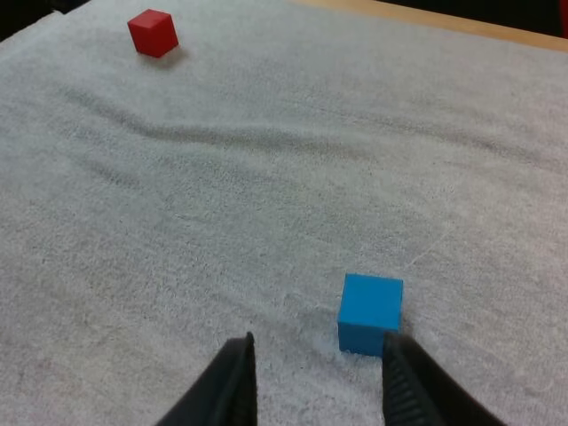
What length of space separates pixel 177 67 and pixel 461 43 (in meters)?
0.328

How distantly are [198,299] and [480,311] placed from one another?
8.11 inches

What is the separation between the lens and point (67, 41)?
0.701 metres

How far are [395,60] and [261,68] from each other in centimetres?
15.1

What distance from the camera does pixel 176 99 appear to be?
59.3 centimetres

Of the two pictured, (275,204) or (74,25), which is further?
(74,25)

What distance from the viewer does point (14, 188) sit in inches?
20.32

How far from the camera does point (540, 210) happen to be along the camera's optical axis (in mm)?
441

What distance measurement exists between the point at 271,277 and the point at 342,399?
111 millimetres

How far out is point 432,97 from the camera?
55.5cm

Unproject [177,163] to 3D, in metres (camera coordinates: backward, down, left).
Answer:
(-0.521, -0.056, 0.108)

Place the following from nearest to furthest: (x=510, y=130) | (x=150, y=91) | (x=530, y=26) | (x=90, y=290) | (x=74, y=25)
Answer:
1. (x=90, y=290)
2. (x=510, y=130)
3. (x=150, y=91)
4. (x=74, y=25)
5. (x=530, y=26)

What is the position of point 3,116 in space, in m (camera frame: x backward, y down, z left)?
(-0.599, -0.115, 0.316)

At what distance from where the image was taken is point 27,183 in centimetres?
51.9

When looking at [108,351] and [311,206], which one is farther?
[311,206]

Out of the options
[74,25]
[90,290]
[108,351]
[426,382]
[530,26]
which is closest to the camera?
[426,382]

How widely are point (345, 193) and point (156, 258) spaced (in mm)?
170

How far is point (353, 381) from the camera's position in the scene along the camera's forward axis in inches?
14.04

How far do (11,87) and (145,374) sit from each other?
436 millimetres

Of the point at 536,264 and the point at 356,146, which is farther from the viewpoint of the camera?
the point at 356,146

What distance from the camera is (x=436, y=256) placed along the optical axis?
1.377ft

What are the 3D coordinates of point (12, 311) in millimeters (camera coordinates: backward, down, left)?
(-418, 69, 213)

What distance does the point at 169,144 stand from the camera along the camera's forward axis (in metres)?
0.542
